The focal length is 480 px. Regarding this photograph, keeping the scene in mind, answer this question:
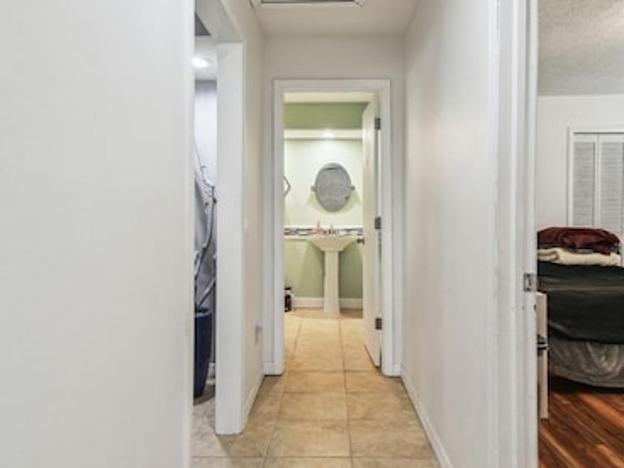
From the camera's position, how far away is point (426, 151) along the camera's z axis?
8.50 feet

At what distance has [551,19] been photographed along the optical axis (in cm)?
341

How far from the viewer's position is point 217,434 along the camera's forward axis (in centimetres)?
257

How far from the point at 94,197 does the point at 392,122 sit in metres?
2.70

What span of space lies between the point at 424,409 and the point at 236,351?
106cm

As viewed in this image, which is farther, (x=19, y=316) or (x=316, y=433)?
(x=316, y=433)

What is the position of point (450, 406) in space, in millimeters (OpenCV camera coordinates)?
(596, 737, 2066)

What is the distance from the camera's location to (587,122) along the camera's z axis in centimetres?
541

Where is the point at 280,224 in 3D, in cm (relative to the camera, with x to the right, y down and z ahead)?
(-22, -7, 340)

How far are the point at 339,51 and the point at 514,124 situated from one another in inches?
87.4

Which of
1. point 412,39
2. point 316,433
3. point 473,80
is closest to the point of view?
point 473,80

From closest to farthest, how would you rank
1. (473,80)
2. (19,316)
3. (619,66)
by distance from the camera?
(19,316) → (473,80) → (619,66)

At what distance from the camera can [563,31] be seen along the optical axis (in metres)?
3.65

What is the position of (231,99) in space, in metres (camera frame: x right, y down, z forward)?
(-0.44, -0.74, 2.61)

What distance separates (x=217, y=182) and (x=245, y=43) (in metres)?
0.80

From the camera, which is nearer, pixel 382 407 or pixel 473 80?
pixel 473 80

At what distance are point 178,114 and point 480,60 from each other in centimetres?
103

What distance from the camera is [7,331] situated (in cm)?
72

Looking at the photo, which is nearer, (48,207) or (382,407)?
(48,207)

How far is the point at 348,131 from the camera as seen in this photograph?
582cm

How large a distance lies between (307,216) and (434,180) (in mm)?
3734

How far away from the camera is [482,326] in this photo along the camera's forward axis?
1619 millimetres

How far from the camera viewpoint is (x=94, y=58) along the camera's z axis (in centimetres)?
97
